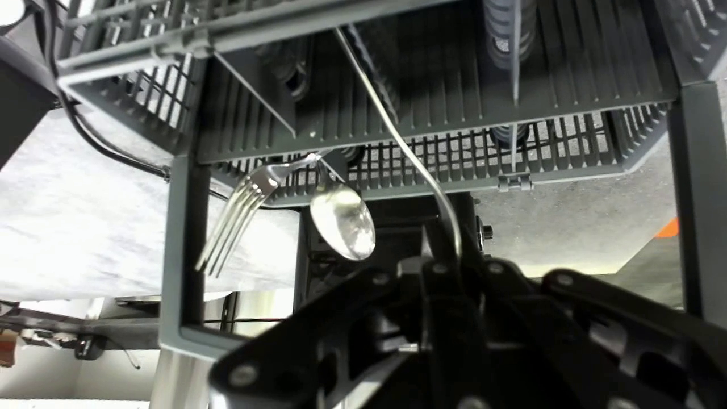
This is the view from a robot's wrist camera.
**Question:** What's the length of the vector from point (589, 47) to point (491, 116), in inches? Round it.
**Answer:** About 2 in

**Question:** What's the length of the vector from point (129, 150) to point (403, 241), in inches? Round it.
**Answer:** About 14 in

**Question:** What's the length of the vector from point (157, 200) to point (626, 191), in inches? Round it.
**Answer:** About 25 in

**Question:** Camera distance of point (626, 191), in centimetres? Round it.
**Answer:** About 55 cm

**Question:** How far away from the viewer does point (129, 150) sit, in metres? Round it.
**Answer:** About 0.48 m

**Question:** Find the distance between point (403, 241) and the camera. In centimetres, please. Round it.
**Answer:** About 55 cm

